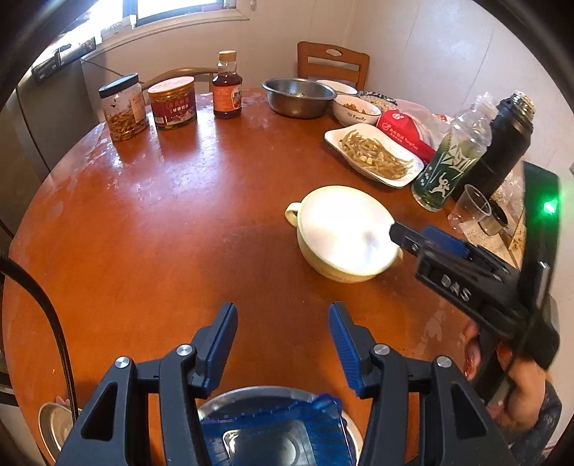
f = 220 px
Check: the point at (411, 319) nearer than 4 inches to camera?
No.
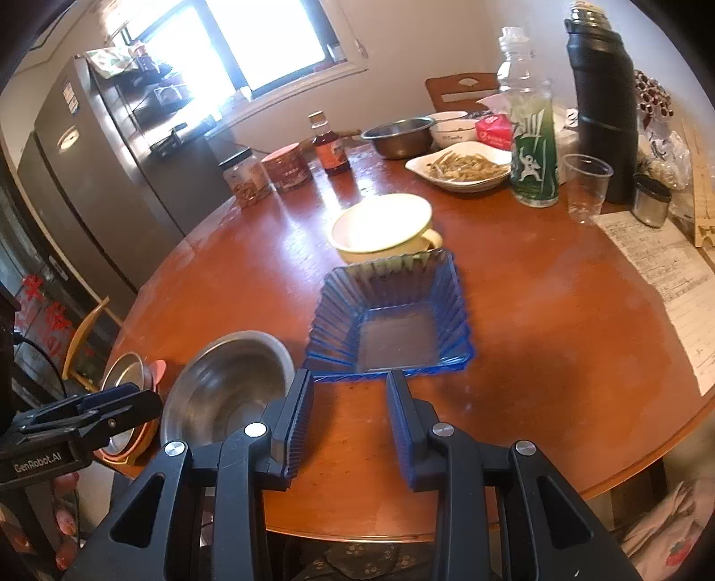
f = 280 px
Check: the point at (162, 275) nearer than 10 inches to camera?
No.
